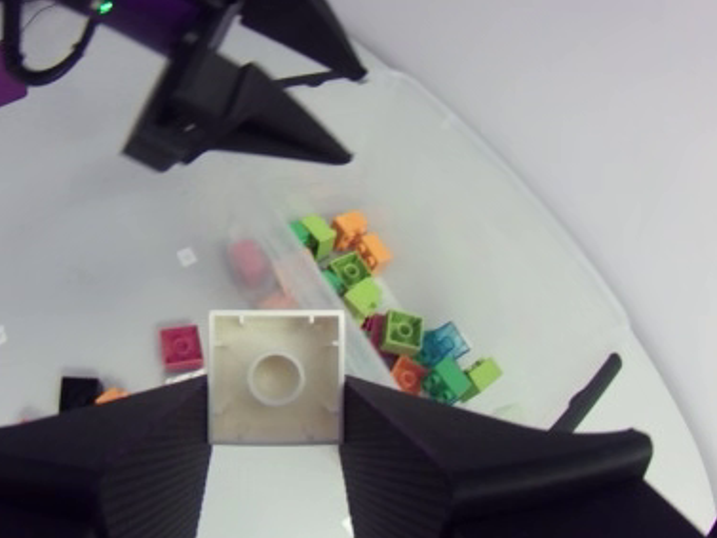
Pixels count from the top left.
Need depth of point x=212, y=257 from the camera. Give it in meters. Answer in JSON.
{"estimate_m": 0.393}
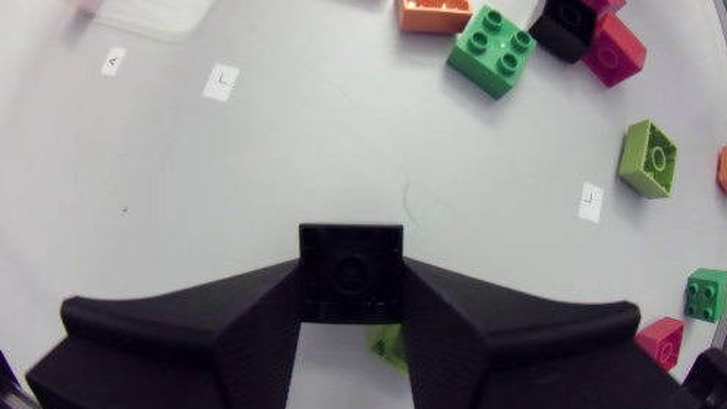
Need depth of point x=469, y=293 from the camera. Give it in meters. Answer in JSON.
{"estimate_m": 0.067}
